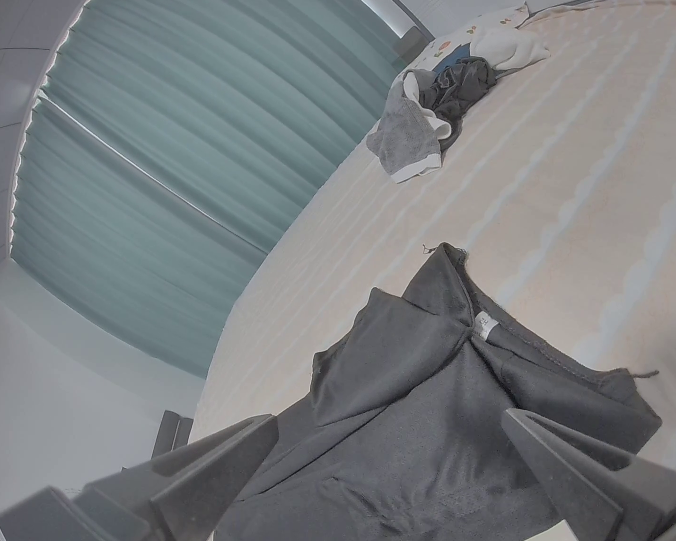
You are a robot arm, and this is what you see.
So is the spot at pixel (189,323) further from the camera than 56 inches, would you say?
yep
Answer this for the image: the spot at pixel (417,390) closer to the camera than the spot at pixel (275,277)?
yep
camera distance: the spot at pixel (321,261) less than the spot at pixel (291,261)?
yep
Figure out whether the spot at pixel (453,466) or the spot at pixel (386,224) is nearer the camera.
Pretty sure it's the spot at pixel (453,466).
